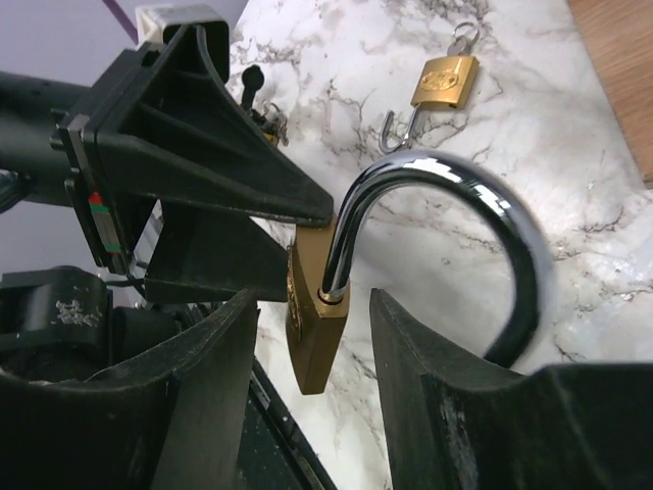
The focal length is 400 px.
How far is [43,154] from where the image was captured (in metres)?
0.159

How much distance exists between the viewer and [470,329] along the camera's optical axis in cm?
21.1

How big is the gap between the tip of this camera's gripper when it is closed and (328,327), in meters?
0.024

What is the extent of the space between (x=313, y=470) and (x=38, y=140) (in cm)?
23.6

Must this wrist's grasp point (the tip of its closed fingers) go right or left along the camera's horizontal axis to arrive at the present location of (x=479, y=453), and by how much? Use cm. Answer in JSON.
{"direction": "right", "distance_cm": 2.6}

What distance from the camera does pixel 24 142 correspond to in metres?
0.157

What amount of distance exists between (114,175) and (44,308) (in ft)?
0.731

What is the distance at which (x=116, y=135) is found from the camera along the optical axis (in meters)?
0.127

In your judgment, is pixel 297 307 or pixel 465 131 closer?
pixel 297 307

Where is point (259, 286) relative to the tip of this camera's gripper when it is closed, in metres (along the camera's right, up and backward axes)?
(-0.026, 0.002, -0.035)

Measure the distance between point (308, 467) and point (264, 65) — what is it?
1.259 ft

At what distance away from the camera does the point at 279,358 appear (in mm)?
302

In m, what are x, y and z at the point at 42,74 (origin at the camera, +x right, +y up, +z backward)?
(-0.338, 0.204, -0.466)

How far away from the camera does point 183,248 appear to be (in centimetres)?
18.9

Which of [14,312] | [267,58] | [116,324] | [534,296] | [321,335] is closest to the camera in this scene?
[534,296]

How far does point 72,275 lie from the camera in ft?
1.048

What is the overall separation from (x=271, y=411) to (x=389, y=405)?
21.9cm

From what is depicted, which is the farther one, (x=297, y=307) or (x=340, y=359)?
(x=340, y=359)

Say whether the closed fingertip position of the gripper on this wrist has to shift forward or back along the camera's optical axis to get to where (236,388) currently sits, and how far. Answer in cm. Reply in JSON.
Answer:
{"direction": "back", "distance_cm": 3.7}

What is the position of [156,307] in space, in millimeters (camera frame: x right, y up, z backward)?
(-172, -60, -398)

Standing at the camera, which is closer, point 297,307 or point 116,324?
point 297,307

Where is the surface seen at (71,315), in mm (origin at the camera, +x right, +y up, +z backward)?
(-195, -52, -300)

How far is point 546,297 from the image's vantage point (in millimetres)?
76

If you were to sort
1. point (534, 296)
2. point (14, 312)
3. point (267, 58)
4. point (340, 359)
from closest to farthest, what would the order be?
point (534, 296), point (340, 359), point (14, 312), point (267, 58)

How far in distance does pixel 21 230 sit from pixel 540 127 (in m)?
0.620

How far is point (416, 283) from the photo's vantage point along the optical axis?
0.239 meters

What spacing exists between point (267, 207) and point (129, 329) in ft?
0.891
